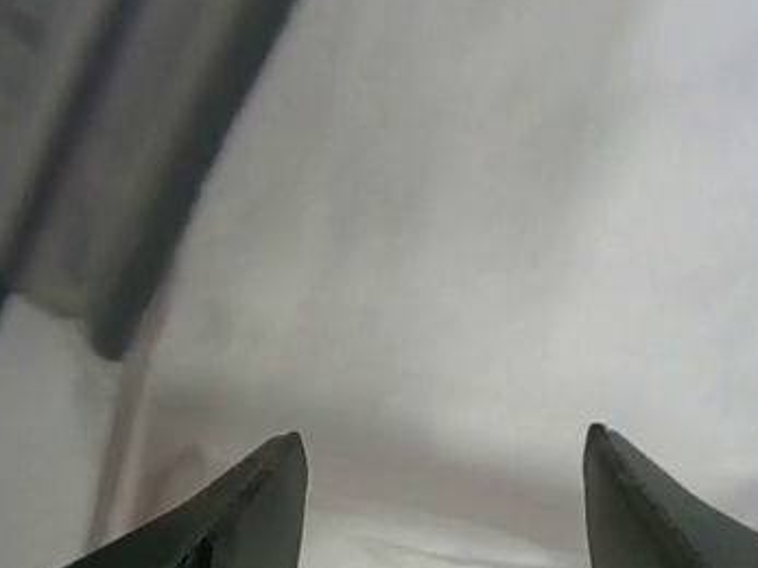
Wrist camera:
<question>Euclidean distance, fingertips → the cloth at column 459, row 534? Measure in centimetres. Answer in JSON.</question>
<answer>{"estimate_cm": 8.7}</answer>
